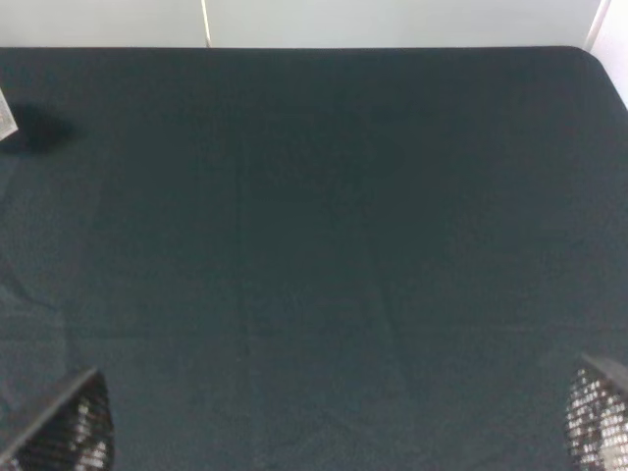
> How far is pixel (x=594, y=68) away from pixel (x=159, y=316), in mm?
Around 532mm.
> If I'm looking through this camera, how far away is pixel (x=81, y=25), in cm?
61.8cm or so.
